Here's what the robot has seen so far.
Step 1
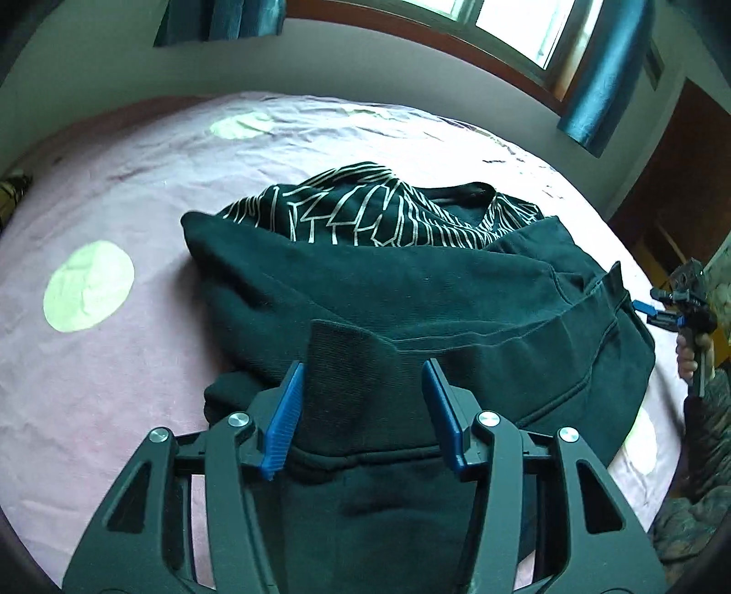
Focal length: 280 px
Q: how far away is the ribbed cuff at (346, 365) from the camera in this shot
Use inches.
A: Roughly 5.2 inches.
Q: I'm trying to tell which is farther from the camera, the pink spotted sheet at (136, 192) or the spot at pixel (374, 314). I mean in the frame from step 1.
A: The pink spotted sheet at (136, 192).
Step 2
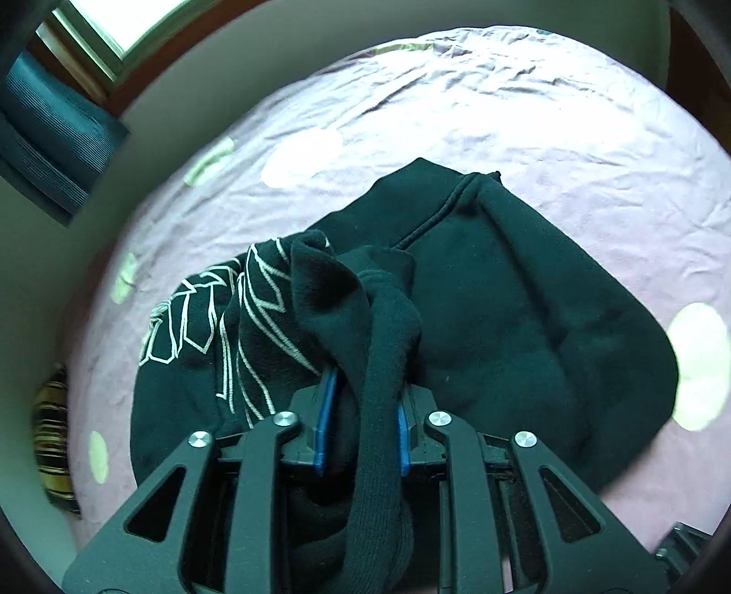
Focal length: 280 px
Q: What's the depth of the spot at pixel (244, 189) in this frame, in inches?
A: Roughly 12.7 inches.
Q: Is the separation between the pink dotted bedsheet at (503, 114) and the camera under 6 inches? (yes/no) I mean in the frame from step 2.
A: No.
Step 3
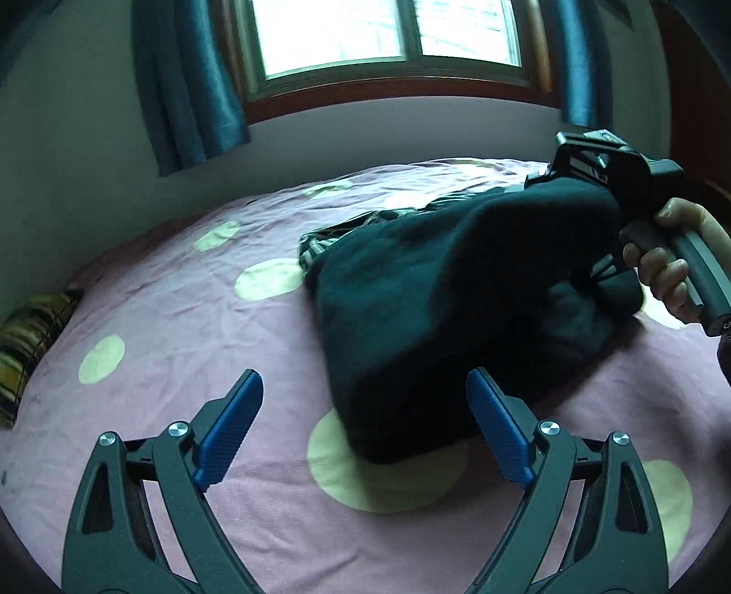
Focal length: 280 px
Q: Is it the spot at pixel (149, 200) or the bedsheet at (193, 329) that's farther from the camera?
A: The spot at pixel (149, 200).
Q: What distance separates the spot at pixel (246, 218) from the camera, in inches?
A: Roughly 21.5 inches.
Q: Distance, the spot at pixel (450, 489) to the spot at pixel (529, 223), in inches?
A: Roughly 6.2 inches.
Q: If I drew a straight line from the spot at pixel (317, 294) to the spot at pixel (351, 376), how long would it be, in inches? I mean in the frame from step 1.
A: Roughly 2.8 inches.
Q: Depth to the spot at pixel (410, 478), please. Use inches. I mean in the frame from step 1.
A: Roughly 4.8 inches.
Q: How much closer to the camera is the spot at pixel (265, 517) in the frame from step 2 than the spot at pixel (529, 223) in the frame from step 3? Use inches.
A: 2.1 inches.
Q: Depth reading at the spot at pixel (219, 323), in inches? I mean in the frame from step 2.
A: Roughly 5.5 inches.
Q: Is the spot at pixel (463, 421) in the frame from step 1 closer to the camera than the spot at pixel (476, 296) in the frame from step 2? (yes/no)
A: Yes.
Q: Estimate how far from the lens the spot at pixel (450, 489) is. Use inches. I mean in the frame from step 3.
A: Roughly 5.6 inches.
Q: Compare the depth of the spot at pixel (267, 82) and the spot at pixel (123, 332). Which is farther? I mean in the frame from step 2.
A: The spot at pixel (267, 82).
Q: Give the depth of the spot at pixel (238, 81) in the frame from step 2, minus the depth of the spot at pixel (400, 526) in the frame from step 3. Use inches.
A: 11.2 inches.
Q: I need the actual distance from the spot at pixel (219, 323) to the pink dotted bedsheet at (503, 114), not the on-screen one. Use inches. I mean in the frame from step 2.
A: Roughly 13.5 inches.
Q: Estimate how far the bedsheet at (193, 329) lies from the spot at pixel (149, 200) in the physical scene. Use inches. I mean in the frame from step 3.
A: Roughly 26.7 inches.
